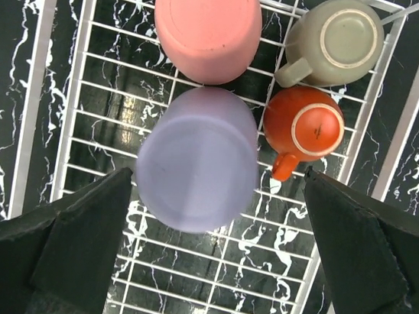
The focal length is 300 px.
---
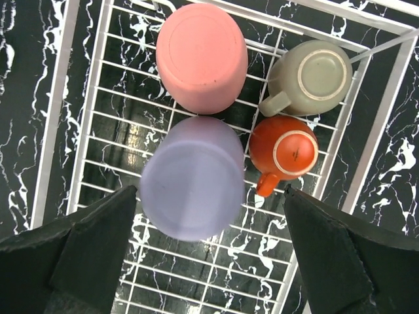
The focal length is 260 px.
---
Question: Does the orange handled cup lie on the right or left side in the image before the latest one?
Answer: Right.

